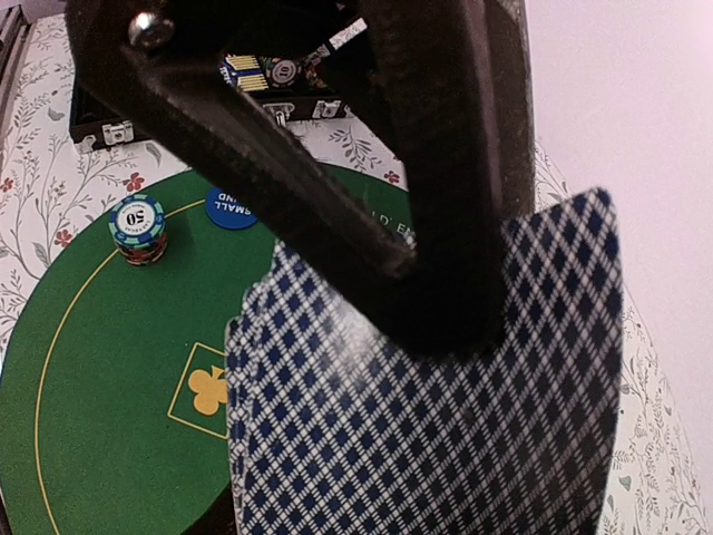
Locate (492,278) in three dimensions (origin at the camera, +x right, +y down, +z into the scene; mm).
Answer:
(17, 2, 47)

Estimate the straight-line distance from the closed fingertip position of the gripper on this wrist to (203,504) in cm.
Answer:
17.5

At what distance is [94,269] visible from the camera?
0.234m

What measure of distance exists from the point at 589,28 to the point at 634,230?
304 mm

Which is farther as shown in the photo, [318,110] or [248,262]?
[318,110]

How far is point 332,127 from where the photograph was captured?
387 millimetres

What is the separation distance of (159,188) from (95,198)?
0.189ft

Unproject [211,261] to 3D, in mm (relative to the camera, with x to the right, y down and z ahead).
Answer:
(-111, -3, 272)

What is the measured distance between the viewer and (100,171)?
0.269 meters

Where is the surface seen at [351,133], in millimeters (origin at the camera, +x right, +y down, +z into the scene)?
(-8, -143, 393)

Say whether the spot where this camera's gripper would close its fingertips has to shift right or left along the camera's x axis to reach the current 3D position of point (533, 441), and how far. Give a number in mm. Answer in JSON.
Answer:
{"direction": "right", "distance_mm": 23}

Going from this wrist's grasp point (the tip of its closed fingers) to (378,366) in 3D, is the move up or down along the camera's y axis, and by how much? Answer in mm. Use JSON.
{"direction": "up", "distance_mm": 37}

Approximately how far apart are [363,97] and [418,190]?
0.230 feet

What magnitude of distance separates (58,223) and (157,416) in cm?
17.3

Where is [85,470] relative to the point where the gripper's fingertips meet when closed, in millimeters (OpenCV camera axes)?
(-177, 79, 81)

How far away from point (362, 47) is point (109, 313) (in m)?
0.239

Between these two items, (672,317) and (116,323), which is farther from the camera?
(672,317)

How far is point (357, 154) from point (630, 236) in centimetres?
41.0

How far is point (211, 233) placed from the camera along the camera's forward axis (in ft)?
0.924

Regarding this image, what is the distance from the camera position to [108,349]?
0.215m

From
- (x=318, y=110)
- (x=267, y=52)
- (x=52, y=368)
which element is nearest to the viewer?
(x=267, y=52)

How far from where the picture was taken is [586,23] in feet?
1.342

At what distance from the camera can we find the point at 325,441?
0.054 m

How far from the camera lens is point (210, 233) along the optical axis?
0.281 meters

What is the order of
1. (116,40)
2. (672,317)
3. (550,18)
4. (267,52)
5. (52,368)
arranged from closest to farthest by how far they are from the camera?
(116,40) → (267,52) → (52,368) → (672,317) → (550,18)

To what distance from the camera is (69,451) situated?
17.5cm

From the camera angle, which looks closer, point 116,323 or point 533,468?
point 533,468
